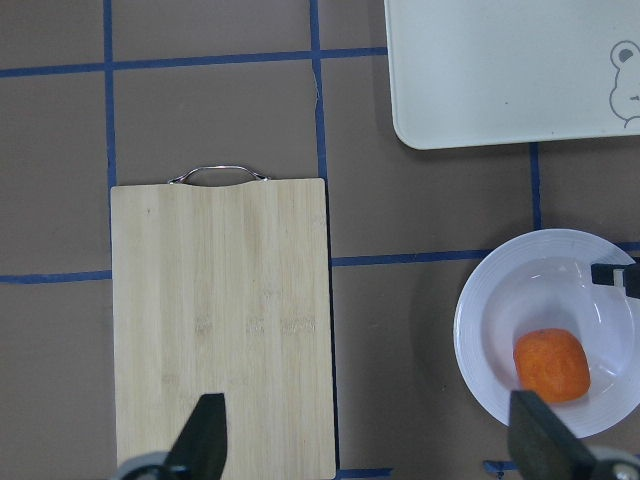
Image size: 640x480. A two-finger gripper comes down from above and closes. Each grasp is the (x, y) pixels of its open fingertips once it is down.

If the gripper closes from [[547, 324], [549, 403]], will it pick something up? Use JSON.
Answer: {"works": true}

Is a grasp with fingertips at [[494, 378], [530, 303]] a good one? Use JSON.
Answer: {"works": false, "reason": "misses"}

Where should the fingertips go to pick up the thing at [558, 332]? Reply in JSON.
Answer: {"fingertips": [[530, 398], [569, 323]]}

